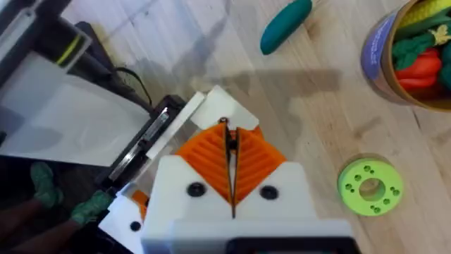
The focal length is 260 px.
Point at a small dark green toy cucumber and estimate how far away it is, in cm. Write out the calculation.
Pixel: (286, 26)
Endpoints: (276, 15), (293, 32)
Span in the image = sqrt((293 - 276)^2 + (32 - 15)^2) = 24 px
Actual span ≈ 3.2 cm
Distance from the camera = focal length * actual span / span in the image = 260 * 3.2 / 24 = 34.7 cm
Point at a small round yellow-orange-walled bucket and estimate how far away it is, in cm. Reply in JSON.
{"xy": [394, 60], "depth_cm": 30.0}
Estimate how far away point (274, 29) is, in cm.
35.0
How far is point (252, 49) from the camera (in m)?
0.384
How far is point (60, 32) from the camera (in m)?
0.131
